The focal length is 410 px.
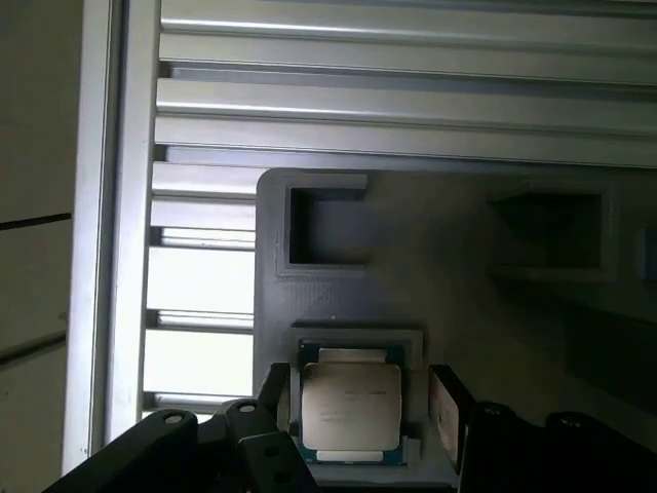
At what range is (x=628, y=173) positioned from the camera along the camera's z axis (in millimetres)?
193

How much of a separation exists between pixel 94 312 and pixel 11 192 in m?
1.083

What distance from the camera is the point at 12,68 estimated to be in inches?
39.67

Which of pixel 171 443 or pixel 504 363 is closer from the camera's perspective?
pixel 171 443

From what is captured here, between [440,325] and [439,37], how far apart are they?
0.448 feet

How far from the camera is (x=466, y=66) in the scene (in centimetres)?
19.3

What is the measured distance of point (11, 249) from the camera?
1.013m

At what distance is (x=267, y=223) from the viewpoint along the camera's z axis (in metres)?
0.186

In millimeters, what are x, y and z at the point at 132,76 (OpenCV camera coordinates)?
(-94, -84, 192)

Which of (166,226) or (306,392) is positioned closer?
(306,392)

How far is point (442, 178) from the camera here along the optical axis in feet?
0.612

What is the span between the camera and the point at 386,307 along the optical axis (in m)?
0.186

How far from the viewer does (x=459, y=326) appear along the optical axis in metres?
0.187

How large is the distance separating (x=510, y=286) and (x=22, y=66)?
4.196 ft

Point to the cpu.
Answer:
(349,412)

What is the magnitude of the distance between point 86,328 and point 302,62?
16.3 cm

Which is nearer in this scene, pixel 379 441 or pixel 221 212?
pixel 379 441

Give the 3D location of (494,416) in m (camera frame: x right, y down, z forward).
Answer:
(0.044, 0.044, 0.106)
